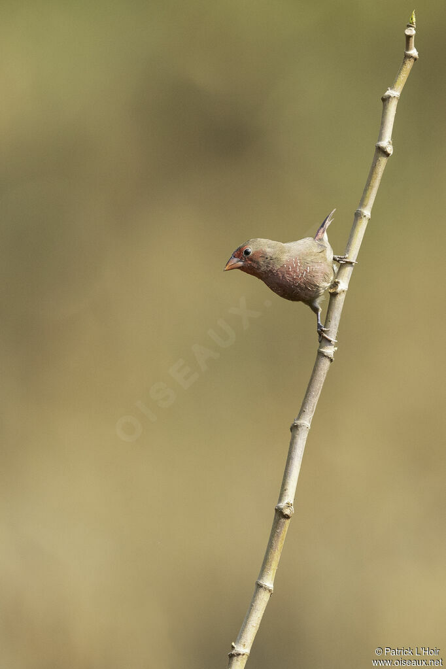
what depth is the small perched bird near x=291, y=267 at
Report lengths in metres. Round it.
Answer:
Looks like 0.68 metres.
